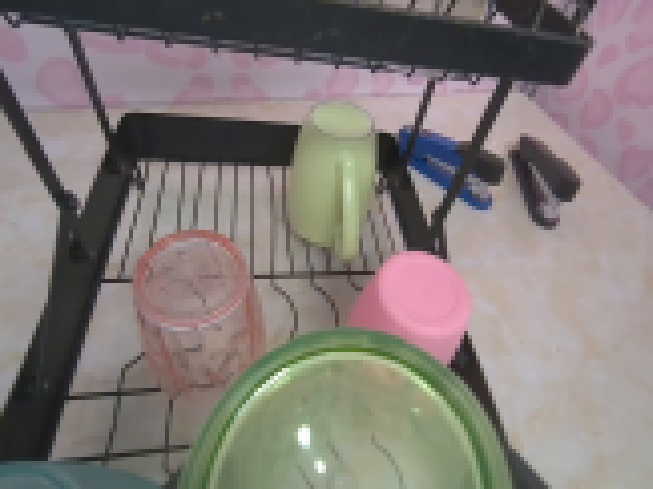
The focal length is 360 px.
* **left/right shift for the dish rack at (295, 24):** left 0.7 in
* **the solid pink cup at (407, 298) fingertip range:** 4.8 in
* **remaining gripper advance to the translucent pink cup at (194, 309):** 4.2 in
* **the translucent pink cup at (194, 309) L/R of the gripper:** left
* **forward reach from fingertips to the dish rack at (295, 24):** 3.5 in
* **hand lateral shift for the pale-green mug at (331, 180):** left 0.5 in
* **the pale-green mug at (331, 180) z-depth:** 11.8 in
